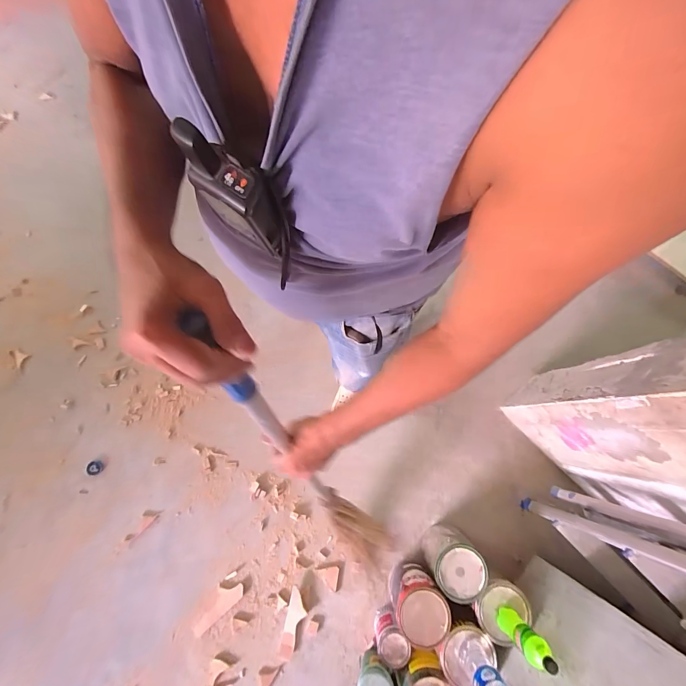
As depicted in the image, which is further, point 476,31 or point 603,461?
point 603,461

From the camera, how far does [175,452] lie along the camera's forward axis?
1.246 meters

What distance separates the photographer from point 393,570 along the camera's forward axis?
1157 mm

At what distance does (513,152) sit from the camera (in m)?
0.141

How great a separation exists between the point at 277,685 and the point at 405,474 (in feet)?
2.596

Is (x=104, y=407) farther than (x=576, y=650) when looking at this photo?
Yes

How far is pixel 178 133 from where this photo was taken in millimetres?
164

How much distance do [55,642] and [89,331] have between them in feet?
3.556

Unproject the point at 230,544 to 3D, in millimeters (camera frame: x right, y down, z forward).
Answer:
(-407, 731, 1172)

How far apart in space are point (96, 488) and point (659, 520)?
6.163ft

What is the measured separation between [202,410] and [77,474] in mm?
487

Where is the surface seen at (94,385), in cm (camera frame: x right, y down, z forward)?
(-100.2, 17.3, 129.9)

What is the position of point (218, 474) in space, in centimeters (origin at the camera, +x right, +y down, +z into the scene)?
(-47.2, 50.2, 122.6)

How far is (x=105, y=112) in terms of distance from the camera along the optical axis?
0.939ft

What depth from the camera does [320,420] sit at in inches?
18.69

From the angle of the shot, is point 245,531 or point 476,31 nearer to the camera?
point 476,31

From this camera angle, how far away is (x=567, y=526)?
39.93 inches

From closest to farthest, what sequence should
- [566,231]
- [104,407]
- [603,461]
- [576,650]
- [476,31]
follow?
[476,31] < [566,231] < [576,650] < [603,461] < [104,407]

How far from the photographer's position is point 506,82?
0.118m

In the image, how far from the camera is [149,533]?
1.161 meters

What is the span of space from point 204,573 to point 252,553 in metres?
0.173

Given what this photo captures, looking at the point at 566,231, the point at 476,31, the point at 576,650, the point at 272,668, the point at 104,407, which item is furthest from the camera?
the point at 104,407

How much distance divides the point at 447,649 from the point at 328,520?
49.8 centimetres
